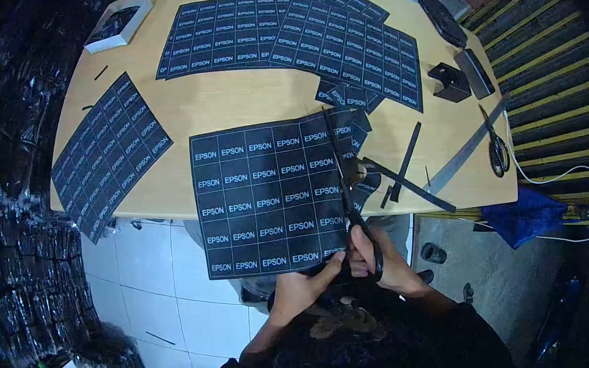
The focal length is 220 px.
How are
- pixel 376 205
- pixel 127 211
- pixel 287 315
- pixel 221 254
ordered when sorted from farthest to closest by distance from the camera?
pixel 127 211, pixel 376 205, pixel 221 254, pixel 287 315

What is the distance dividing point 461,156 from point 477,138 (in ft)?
0.320

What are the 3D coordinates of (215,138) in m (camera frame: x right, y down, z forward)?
(-0.115, -0.066, 0.301)

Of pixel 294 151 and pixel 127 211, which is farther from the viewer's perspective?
pixel 127 211

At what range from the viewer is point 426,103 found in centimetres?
35.4

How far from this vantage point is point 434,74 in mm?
353

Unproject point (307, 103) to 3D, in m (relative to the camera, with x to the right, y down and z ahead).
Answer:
(0.020, -0.123, 0.319)

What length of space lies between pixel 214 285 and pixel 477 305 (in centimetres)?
218.0

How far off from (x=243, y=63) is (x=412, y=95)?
12.25 inches

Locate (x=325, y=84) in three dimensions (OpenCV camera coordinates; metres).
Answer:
(0.050, -0.161, 0.325)

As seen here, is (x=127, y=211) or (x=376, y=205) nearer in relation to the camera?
(x=376, y=205)

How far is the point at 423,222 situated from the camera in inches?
46.35

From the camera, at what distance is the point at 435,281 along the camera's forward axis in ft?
3.772

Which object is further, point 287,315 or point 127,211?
point 127,211

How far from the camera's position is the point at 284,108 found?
0.314 metres

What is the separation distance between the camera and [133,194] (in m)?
0.905

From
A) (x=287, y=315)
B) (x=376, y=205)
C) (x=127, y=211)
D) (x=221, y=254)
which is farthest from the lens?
(x=127, y=211)

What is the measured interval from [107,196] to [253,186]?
263 millimetres

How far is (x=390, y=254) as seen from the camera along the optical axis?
249 mm

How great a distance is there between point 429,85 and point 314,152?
0.302 m

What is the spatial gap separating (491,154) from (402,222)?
1.228 ft

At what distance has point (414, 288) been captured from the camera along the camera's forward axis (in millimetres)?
242

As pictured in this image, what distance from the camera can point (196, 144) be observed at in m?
0.296
